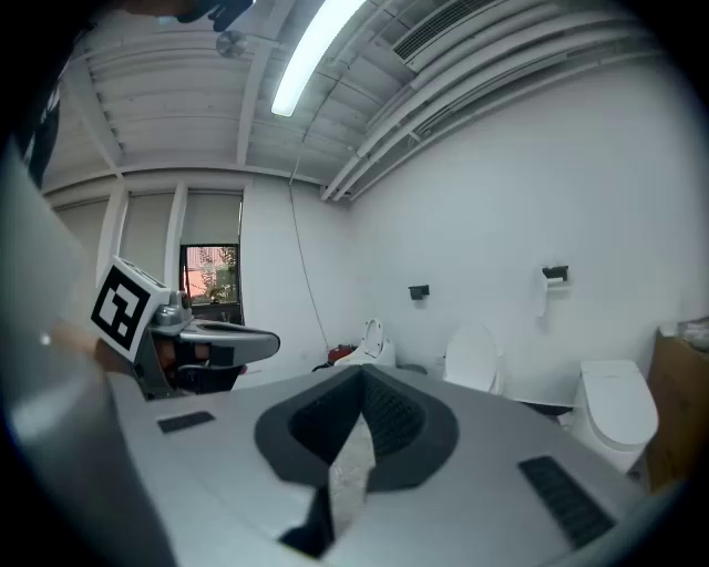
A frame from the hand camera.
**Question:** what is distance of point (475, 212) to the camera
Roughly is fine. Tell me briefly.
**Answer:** Estimated at 1.1 m.

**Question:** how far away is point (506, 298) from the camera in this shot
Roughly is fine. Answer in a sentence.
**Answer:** It's roughly 1.0 m from the lens.

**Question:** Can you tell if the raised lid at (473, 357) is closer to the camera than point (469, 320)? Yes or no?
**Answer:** Yes

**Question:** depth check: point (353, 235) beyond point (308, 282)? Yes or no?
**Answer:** Yes

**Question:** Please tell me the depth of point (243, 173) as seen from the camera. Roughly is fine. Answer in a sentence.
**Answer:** That's 1.7 m.

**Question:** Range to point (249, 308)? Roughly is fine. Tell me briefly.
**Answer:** Looks like 1.7 m.

